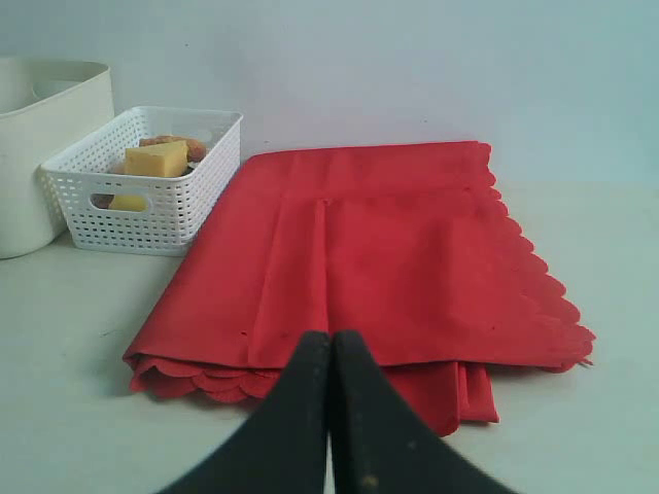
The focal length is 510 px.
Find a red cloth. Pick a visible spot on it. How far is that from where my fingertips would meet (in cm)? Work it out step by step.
Where the fingertips would meet: pixel (334, 369), depth ≈ 12.0 cm
Red cloth: pixel (391, 248), depth ≈ 51.3 cm
Forward = object depth - fingertip depth = 51.3 - 12.0 = 39.3 cm
Right of the fingertips ≈ 6.3 cm
Down from the fingertips ≈ -1.2 cm
Total distance = √(forward² + right² + down²) = √(39.3² + 6.3² + (-1.2)²) = 39.8 cm
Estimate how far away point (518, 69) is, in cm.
60.8
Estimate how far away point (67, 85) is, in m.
0.644
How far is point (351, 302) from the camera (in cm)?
43.0
